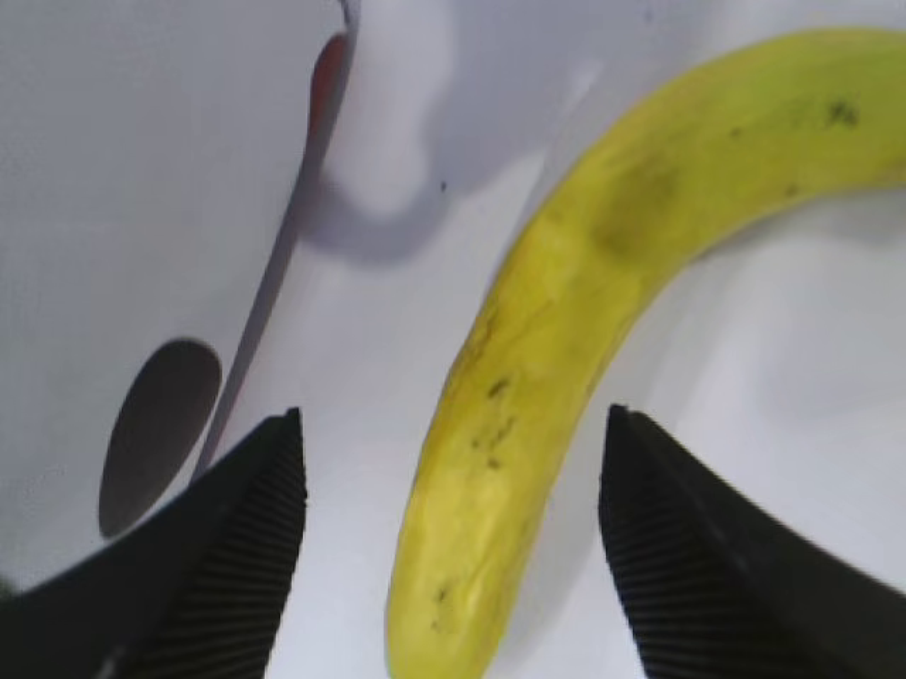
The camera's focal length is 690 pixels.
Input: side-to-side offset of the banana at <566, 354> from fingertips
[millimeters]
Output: Looks like 25mm right.
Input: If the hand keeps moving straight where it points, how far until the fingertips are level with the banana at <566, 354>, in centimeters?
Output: 2.8cm forward.
